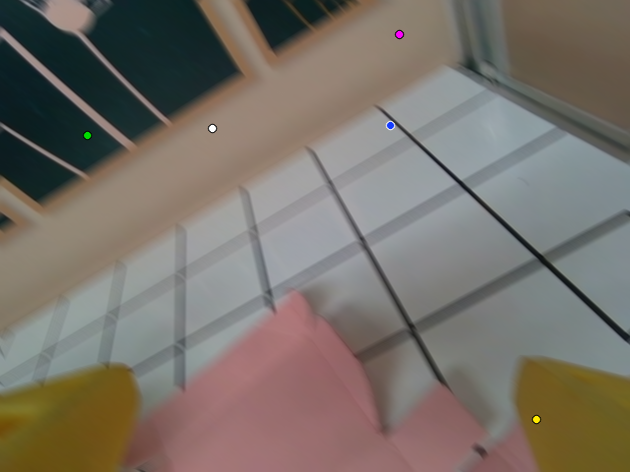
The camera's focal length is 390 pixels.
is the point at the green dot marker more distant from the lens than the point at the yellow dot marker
yes
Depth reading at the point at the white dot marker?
about 48.5 centimetres
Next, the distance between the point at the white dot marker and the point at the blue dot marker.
about 21.9 centimetres
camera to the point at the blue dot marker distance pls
about 45.1 centimetres
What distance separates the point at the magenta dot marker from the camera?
about 46.8 centimetres
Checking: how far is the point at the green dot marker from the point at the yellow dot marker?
about 51.5 centimetres
